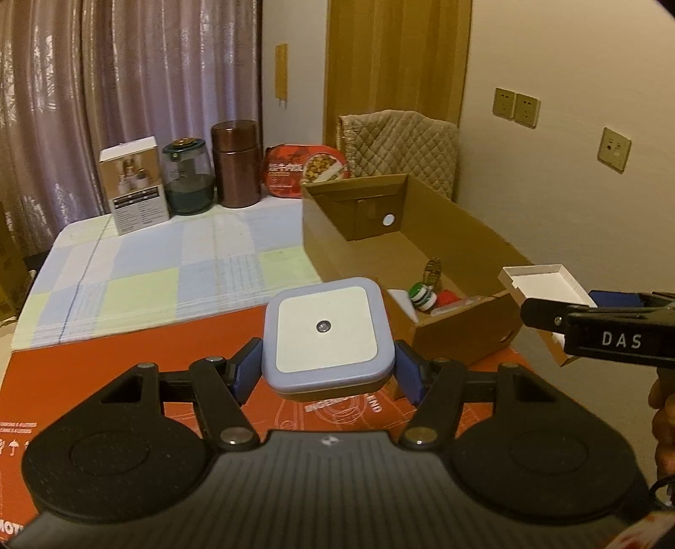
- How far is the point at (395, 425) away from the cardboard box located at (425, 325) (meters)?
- 0.133 meters
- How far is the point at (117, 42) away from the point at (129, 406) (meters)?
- 1.614 meters
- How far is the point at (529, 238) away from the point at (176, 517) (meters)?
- 1.002 meters
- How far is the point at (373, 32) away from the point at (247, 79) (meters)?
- 0.854 meters
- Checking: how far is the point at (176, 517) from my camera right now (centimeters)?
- 3.5 centimeters
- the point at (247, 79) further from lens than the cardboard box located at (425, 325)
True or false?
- true
